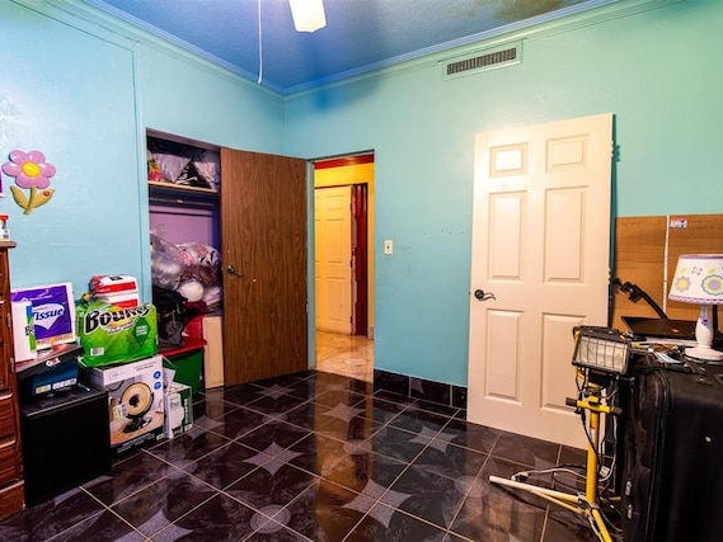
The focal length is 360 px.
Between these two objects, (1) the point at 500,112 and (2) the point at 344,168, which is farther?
(2) the point at 344,168

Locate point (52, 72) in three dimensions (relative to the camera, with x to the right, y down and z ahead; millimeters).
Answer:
(-1818, -1172, 2185)

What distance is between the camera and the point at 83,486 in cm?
191

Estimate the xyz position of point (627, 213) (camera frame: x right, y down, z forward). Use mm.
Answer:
(1664, -358, 2211)

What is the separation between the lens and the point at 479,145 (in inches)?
99.5

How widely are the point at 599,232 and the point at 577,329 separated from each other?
2.47 ft

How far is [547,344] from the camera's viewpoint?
2.34m

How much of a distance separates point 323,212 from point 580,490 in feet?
14.5

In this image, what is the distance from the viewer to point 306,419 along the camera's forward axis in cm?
263

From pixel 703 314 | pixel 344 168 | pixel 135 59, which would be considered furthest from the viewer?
pixel 344 168

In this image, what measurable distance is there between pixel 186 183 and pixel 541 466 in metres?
3.32

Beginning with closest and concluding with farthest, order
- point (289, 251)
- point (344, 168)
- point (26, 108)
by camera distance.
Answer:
point (26, 108) < point (289, 251) < point (344, 168)

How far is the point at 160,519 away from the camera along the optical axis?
5.48 ft

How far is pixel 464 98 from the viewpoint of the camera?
270cm

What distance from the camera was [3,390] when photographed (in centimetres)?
170

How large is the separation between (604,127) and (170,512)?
3123 mm

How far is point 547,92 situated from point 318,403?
2824mm

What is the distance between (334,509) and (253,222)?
93.9 inches

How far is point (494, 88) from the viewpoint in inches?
102

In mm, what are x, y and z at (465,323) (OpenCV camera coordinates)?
(814, 403, 2781)

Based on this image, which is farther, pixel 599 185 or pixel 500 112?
pixel 500 112

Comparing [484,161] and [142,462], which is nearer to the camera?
[142,462]

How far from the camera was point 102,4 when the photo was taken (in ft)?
7.63
